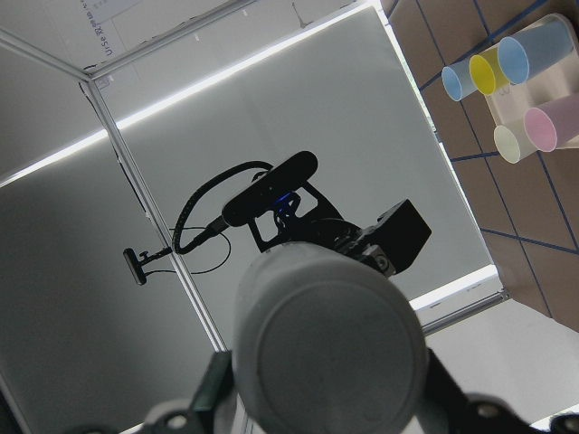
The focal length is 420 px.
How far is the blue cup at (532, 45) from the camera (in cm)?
63.0
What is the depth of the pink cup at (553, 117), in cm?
65.2
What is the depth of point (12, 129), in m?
2.14
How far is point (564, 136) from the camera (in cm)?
63.5
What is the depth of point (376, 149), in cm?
217.9
